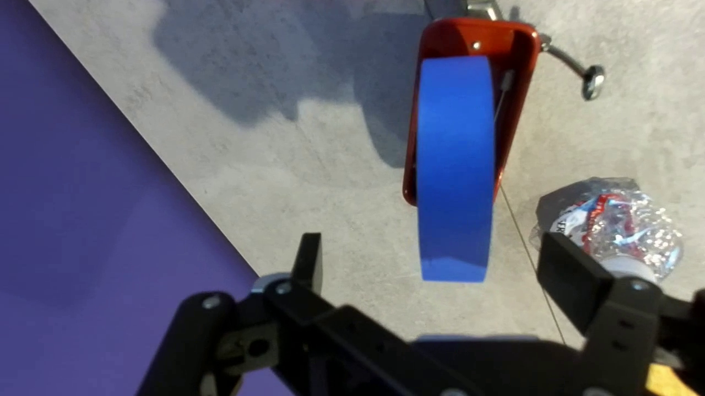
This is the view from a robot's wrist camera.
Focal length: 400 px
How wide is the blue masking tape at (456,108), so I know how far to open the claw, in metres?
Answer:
It measures about 0.024 metres.
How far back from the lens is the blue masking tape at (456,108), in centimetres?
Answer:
It's about 13.1 centimetres away.
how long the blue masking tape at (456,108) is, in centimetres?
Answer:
Probably 8.4 centimetres.
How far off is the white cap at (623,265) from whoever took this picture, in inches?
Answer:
It's 8.3 inches away.
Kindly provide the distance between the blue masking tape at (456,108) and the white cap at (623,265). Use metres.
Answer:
Estimated: 0.148 metres.
